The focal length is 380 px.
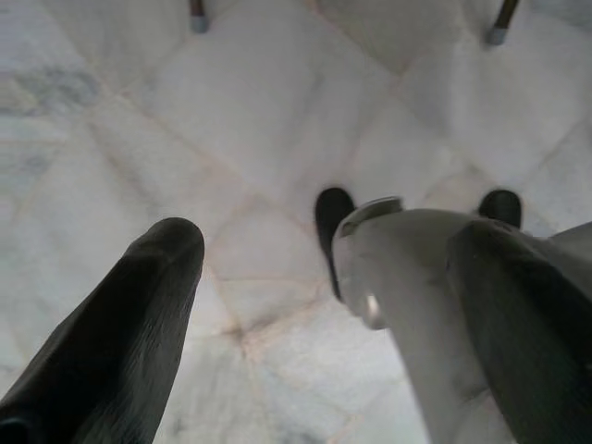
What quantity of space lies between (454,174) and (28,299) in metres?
0.729

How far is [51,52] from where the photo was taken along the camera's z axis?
0.579 meters

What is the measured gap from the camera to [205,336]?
0.626 metres

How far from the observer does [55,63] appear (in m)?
0.581

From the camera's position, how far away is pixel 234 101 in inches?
22.97

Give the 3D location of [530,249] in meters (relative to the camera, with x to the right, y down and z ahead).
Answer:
(0.050, 0.006, 0.082)

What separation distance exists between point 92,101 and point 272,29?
30.2cm

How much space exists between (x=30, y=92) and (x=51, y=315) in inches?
14.32

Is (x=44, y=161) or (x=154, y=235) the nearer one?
(x=154, y=235)

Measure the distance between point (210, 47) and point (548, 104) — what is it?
53.0 cm

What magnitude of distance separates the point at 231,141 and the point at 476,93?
1.272 feet

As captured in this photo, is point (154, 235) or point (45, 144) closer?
point (154, 235)

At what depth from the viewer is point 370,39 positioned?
573 mm

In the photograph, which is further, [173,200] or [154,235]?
[173,200]

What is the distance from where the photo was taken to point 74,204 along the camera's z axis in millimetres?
606

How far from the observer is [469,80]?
58.0 centimetres

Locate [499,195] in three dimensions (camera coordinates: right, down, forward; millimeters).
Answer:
(318, -42, 597)

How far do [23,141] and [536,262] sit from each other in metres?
0.725

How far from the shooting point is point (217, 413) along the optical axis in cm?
64.1

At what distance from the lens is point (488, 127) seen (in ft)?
1.930

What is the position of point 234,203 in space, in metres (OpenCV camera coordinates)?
(-0.104, -0.030, 0.603)
